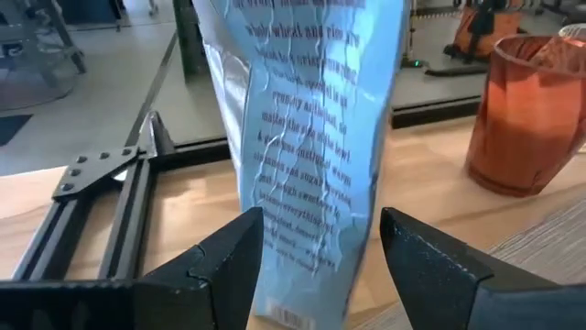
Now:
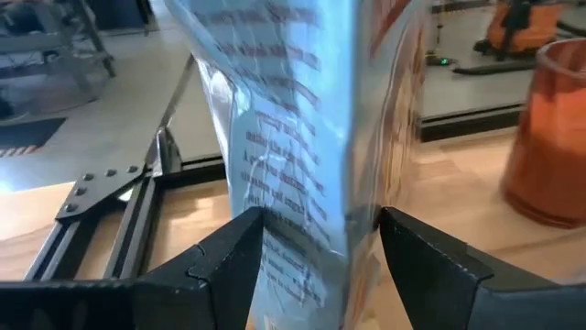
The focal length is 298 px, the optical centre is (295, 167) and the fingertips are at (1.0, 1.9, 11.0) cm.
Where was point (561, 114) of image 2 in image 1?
[512, 98]
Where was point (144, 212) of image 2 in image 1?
[140, 190]
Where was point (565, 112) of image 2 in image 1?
[515, 96]
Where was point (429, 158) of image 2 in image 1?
[404, 141]
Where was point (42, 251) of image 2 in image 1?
[41, 228]
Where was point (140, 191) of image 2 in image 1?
[135, 171]
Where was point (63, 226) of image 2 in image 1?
[61, 204]
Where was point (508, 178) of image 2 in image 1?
[471, 157]
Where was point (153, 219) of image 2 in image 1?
[149, 198]
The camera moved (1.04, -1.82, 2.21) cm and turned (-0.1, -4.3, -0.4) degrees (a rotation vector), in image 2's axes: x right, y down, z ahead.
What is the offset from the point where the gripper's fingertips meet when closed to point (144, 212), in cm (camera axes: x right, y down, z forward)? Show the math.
Match in image 1: (140, 190)
Lens distortion: small
With the camera's turn undone = (140, 190) rotated by (0.1, 4.3, 0.4) degrees = (167, 188)
Shift in y = 188 - 212 = -24 px
Pixels from centre = 188 - 167 = 21 px
Depth = (focal length * move down - pixels from centre * move ahead) / shift = (298 * (-1.82) - 21 * 2.21) / (-24) = (-542.36 - 46.41) / (-24) = -588.77 / (-24) = 24.5 cm
Right of the camera: about -12.6 cm
Down from the camera: about 3.7 cm
Offset = (right, down, depth) - fingertips = (-12.6, 3.7, 24.5) - (1.0, 1.9, 11.0) = (-13.6, 1.8, 13.5) cm
Would closing now pinch that exact spot? no
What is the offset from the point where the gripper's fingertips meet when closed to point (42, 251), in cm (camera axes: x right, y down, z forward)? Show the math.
Match in image 1: (41, 228)
Lens distortion: small
With the camera's turn undone = (41, 228) rotated by (0.1, 4.3, 0.4) degrees = (77, 222)
Shift in x = 77 - 42 = 35 px
Pixels from centre = 77 - 295 = -218 px
Depth = (focal length * move right - pixels from centre * move ahead) / shift = (298 * 1.04 - (-218) * 2.21) / 35 = (309.92 - (-481.78)) / 35 = 791.7 / 35 = 22.6 cm
Right of the camera: about -19.5 cm
Down from the camera: about 6.5 cm
Offset = (right, down, depth) - fingertips = (-19.5, 6.5, 22.6) - (1.0, 1.9, 11.0) = (-20.5, 4.6, 11.6) cm
Would closing now pinch that exact spot? no
